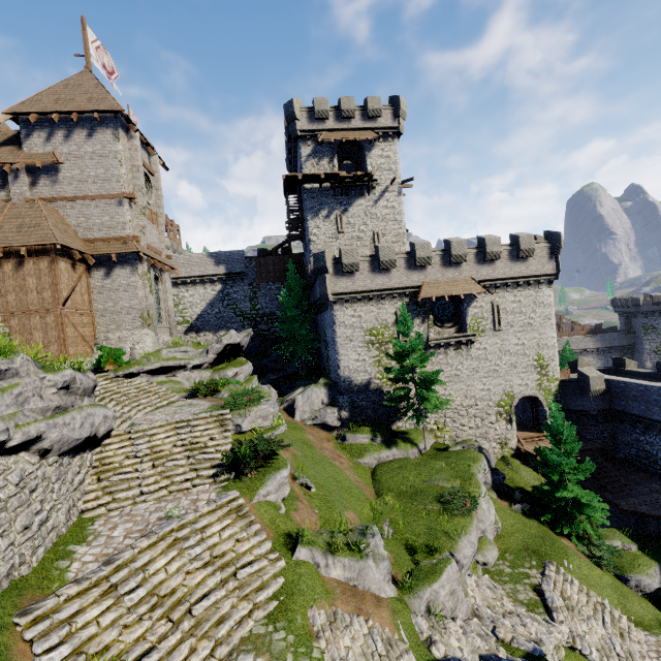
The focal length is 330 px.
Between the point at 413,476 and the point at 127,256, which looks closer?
the point at 413,476

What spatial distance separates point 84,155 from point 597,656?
120ft

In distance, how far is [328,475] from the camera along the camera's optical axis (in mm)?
18281

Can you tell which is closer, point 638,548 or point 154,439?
point 154,439

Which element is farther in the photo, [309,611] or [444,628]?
[444,628]

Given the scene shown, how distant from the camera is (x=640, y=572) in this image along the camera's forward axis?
17422mm

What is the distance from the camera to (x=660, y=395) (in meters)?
24.1

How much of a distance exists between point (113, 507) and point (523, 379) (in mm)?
29742

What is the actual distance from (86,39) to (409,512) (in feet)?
126

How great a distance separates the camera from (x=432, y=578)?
39.8ft

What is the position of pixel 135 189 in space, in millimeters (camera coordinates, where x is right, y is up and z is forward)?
(-13429, 9724, 22797)

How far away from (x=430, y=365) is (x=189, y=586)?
75.1ft

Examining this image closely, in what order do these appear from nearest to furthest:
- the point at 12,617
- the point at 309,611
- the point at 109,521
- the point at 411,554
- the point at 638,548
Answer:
the point at 12,617 < the point at 309,611 < the point at 109,521 < the point at 411,554 < the point at 638,548

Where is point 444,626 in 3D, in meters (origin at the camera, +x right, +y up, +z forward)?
(3.74, -9.70, 10.84)

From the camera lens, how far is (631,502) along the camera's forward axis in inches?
875

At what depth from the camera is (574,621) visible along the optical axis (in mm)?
14000

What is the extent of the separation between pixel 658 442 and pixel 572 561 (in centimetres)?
1489

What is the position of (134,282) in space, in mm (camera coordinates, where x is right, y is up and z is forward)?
(-12926, 3172, 21828)

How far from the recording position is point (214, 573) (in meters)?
9.02

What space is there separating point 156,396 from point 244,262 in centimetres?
2232

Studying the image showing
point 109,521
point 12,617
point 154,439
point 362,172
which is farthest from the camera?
point 362,172

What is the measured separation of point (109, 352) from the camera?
1962cm

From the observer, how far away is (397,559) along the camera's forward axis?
13477 mm
